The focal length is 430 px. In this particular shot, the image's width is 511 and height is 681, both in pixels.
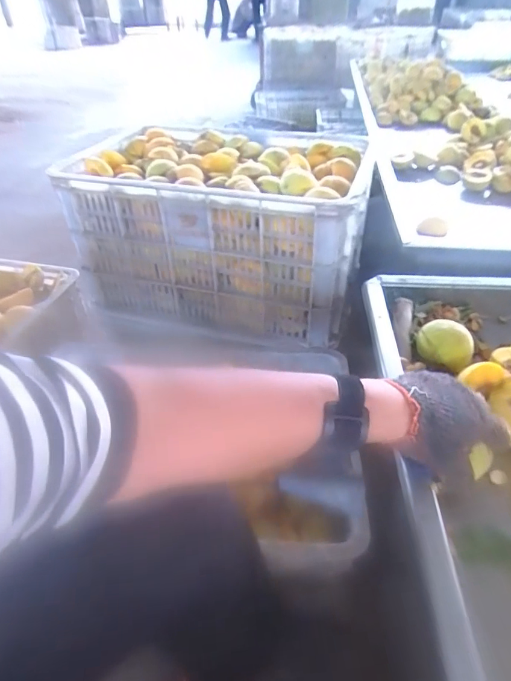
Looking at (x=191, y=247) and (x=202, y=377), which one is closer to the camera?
(x=202, y=377)

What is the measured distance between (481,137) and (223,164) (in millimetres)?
865

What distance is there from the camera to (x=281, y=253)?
709 mm

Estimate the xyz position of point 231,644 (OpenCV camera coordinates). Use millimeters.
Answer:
(-26, 324, 460)

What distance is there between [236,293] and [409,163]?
0.697 meters

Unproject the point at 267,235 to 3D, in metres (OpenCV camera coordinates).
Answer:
(0.020, -0.169, 0.695)

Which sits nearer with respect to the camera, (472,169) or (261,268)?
(261,268)

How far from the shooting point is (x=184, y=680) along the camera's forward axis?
41.8 cm

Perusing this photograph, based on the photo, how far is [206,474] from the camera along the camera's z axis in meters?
0.312

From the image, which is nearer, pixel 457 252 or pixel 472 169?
pixel 457 252

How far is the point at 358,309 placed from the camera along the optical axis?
105.2 cm

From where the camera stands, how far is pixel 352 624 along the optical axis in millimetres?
591

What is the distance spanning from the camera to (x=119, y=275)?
33.79 inches

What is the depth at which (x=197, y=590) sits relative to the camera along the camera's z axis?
44.2 centimetres

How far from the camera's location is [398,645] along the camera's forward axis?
55.9 cm

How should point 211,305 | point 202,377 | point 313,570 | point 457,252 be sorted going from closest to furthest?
point 202,377
point 313,570
point 457,252
point 211,305

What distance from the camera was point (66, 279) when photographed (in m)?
1.067

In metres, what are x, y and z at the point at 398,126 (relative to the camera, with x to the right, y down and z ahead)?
(0.534, -0.801, 1.619)

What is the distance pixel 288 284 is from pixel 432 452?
446 mm

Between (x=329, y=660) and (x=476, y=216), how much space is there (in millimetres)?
940

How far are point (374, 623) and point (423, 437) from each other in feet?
1.275

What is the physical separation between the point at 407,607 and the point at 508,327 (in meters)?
0.408

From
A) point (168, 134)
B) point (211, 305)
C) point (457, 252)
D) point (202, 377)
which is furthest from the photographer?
point (168, 134)
